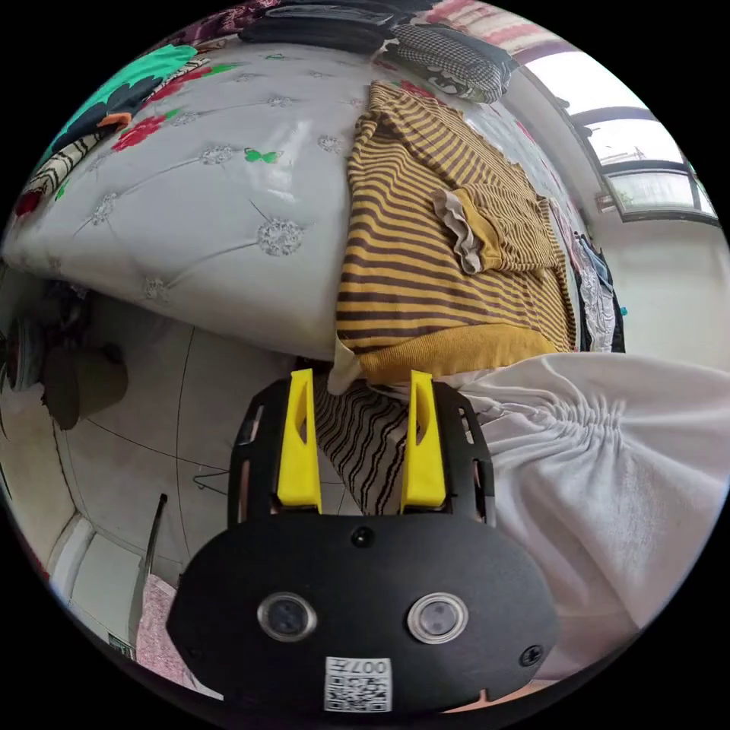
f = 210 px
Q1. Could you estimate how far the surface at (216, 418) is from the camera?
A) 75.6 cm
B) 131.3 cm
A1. A) 75.6 cm

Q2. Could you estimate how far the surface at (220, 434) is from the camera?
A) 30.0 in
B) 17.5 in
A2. A) 30.0 in

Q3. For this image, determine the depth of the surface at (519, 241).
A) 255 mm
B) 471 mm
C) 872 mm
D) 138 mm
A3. A) 255 mm

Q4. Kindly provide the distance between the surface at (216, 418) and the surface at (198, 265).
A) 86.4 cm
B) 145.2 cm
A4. A) 86.4 cm

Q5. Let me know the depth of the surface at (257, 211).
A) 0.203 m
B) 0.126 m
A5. B) 0.126 m

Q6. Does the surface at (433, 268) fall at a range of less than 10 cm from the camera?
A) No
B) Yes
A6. A) No

